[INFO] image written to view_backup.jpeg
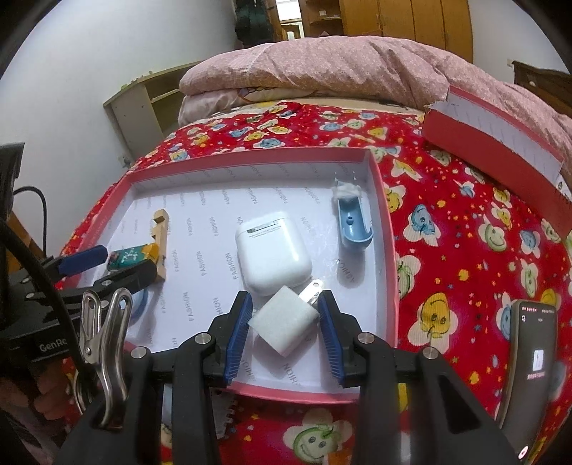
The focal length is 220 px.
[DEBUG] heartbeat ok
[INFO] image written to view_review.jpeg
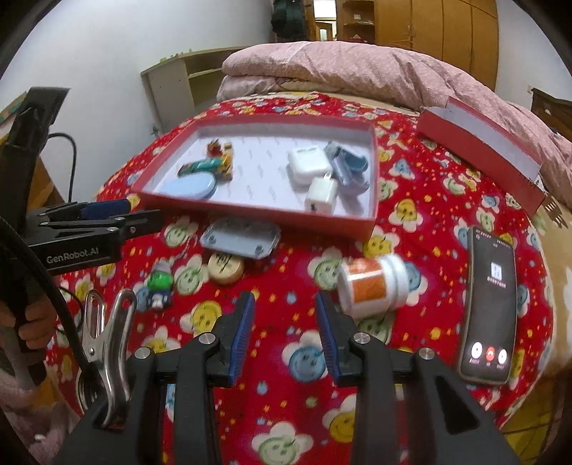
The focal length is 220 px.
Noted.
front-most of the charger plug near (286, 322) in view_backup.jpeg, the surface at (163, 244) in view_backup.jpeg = The charger plug near (286, 322) in view_backup.jpeg
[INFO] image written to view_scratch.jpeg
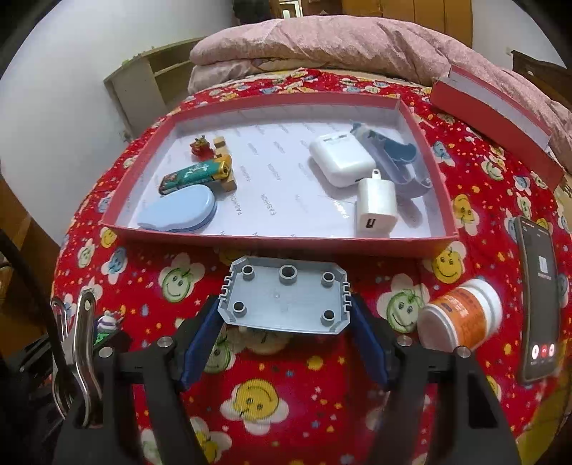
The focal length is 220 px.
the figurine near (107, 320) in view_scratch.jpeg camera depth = 12.6 cm
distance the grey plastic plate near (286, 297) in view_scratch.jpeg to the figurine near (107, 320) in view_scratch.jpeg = 15.0 cm
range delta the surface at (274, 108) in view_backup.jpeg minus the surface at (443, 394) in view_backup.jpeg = 34.7 cm
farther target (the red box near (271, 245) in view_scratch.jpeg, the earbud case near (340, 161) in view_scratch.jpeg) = The earbud case
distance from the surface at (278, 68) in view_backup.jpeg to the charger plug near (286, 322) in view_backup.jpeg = 65.7 cm
